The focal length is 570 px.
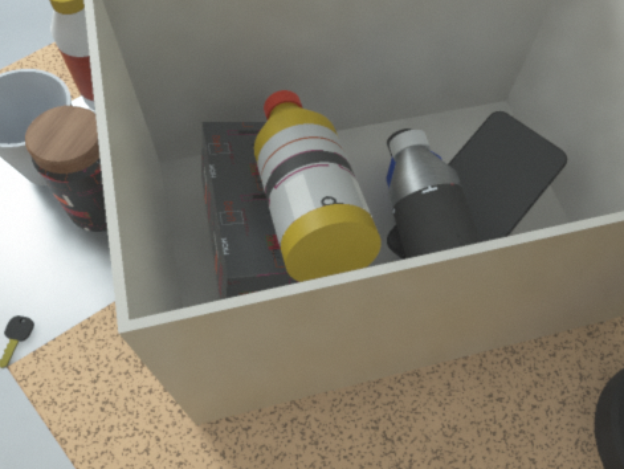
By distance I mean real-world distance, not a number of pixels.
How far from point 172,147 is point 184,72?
3.78 inches

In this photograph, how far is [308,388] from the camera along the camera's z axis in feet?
1.421

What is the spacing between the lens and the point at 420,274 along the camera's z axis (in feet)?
0.924

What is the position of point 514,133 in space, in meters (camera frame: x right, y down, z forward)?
(0.172, -0.086, 0.477)

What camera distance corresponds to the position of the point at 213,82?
486 millimetres

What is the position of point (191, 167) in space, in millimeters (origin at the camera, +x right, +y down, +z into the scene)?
(-117, -65, 558)

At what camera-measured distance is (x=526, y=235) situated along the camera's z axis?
0.281 meters

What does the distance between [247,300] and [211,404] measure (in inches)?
6.78

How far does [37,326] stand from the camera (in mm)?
479

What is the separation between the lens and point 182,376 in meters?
0.328

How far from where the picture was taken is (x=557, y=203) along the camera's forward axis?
0.550 metres

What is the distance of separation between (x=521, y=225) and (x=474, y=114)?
0.138 m

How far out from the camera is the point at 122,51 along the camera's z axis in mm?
436

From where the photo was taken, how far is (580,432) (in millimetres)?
448

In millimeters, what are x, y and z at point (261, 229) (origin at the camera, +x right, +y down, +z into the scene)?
(-36, -3, 408)
